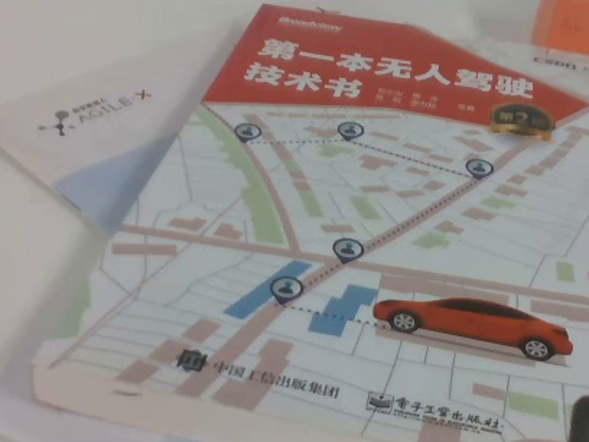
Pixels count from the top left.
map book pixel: (400, 224)
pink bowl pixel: Pink bowl not visible
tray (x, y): Not in view
